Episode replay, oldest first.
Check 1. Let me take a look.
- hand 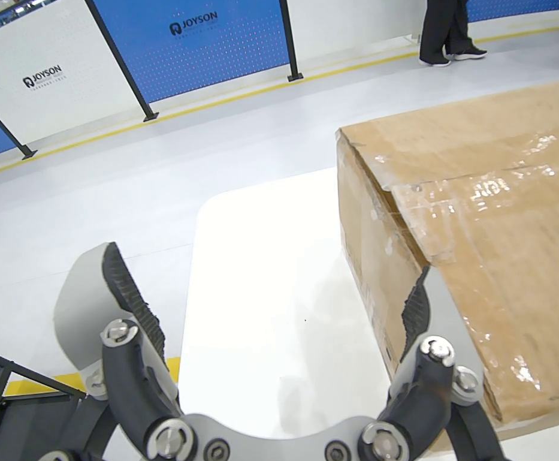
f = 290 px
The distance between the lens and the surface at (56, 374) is 109.7 centimetres.
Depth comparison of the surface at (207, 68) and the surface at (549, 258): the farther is the surface at (207, 68).
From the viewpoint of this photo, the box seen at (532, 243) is 15.4 centimetres away.
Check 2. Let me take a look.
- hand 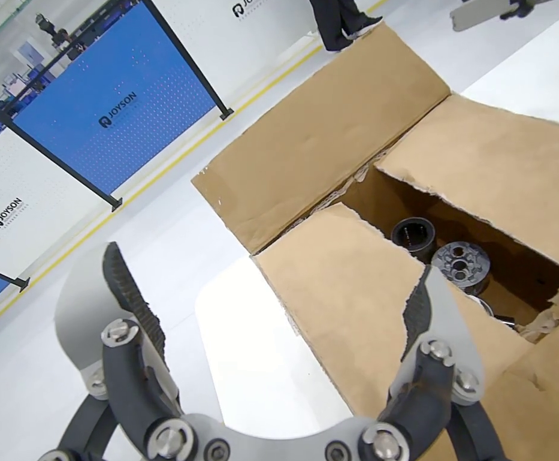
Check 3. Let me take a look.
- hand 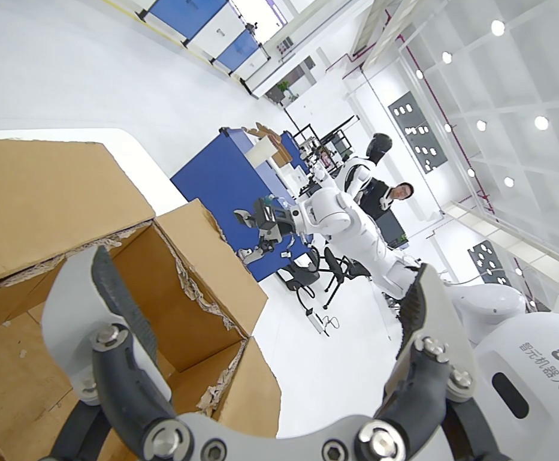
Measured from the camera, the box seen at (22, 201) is 24.3 centimetres away.
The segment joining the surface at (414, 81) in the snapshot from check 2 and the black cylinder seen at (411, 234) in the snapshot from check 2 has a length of 17.8 centimetres.
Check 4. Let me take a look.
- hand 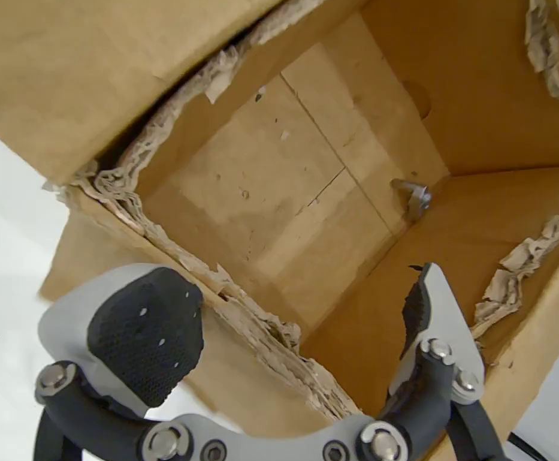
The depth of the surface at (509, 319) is 17.9 centimetres.
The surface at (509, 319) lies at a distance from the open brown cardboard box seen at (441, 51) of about 21.3 centimetres.
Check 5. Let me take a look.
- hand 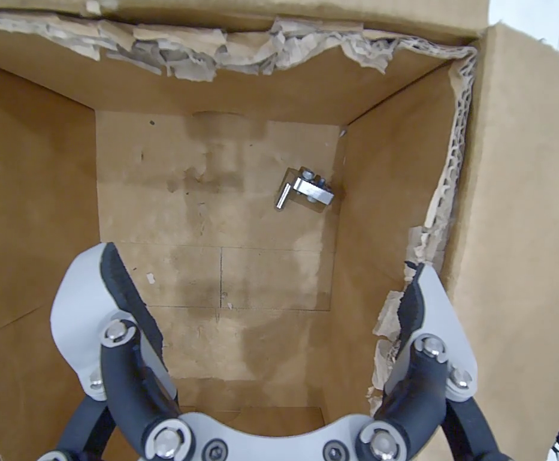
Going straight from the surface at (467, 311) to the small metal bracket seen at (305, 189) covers 15.3 centimetres.
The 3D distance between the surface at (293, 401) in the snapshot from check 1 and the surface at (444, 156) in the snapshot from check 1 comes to 24.2 centimetres.
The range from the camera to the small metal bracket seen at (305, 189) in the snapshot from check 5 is 24.2 centimetres.
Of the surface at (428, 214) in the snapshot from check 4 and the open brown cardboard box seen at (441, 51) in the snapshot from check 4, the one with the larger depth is the surface at (428, 214) in the snapshot from check 4.
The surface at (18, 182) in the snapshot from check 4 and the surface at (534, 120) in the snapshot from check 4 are 39.5 centimetres apart.
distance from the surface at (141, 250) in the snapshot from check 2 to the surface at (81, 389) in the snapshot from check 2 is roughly 99.8 centimetres
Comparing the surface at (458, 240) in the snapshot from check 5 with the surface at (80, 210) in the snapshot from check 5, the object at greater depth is the surface at (80, 210) in the snapshot from check 5.
